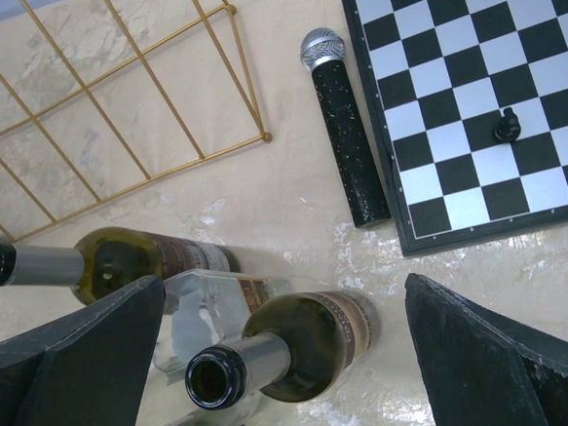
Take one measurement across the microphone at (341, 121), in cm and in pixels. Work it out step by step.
True size: about 22.6 cm
Edges: (316, 28), (369, 225)
Size in the image = sqrt((369 - 316)^2 + (225 - 28)^2) = 204 px
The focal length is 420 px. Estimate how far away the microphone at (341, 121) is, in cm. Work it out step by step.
Distance = focal length * true size / size in the image = 420 * 22.6 / 204 = 46.5 cm
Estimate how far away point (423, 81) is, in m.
0.44
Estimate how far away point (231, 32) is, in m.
0.56
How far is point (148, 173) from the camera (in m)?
0.58
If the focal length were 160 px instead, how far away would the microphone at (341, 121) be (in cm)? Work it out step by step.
Distance = focal length * true size / size in the image = 160 * 22.6 / 204 = 17.7 cm
